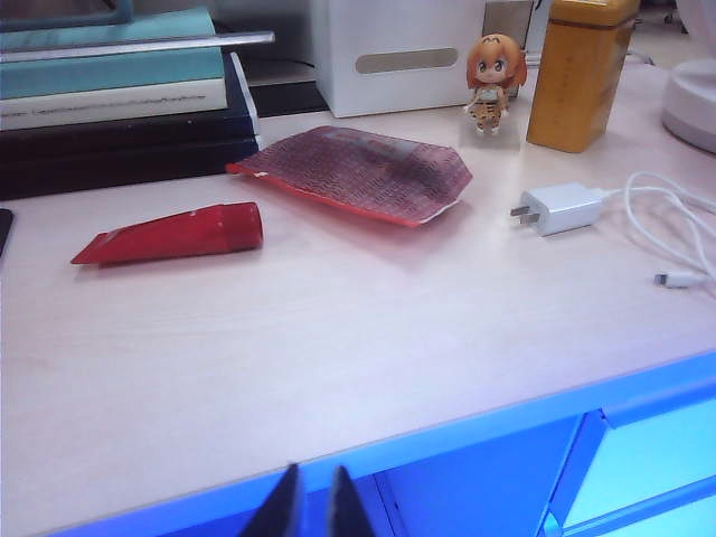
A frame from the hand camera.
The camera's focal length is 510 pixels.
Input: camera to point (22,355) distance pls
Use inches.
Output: 11.4 in
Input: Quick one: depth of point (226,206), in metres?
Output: 0.360 m
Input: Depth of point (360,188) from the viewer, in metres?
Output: 0.396 m
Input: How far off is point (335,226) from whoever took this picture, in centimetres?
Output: 40.0 cm
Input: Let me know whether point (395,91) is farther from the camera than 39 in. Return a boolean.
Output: false
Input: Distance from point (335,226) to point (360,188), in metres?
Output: 0.036 m
